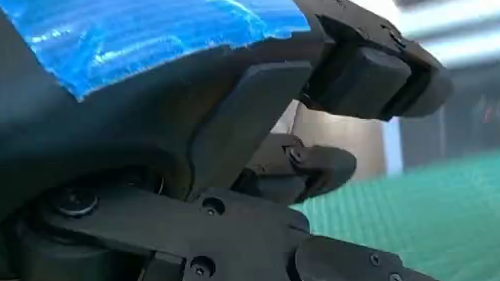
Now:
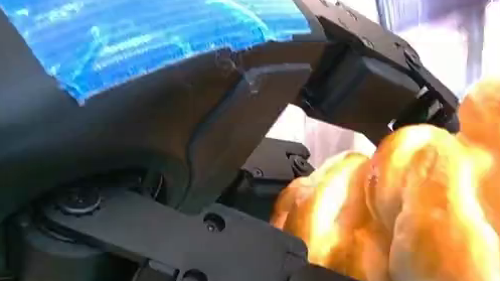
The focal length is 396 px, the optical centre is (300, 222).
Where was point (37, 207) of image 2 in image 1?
on the gripper
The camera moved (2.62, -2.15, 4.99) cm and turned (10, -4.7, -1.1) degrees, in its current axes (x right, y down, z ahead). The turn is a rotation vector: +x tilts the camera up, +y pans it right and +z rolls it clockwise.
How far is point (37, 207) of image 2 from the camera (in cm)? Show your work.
In image 1: it moves with the camera, so can't triangulate
Estimated depth ≈ 5.8 cm
